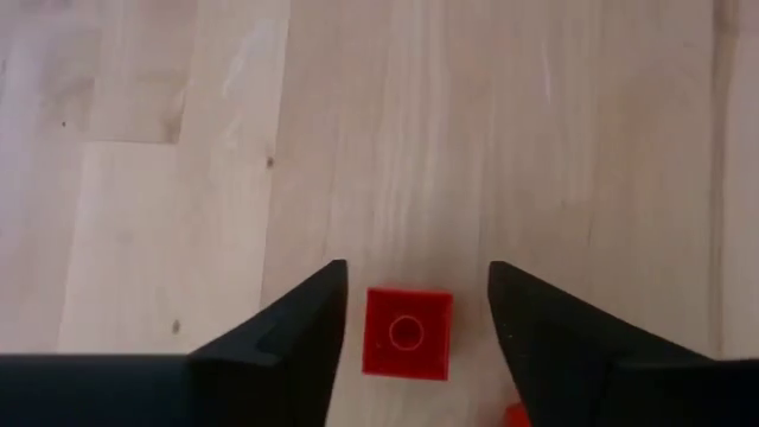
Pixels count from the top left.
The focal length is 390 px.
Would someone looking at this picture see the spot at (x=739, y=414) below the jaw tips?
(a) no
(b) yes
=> b
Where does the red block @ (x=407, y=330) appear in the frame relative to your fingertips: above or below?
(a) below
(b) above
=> a
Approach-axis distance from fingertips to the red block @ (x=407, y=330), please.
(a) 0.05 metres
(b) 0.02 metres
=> b
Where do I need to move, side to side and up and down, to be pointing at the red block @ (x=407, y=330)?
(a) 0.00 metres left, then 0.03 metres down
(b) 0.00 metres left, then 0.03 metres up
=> a
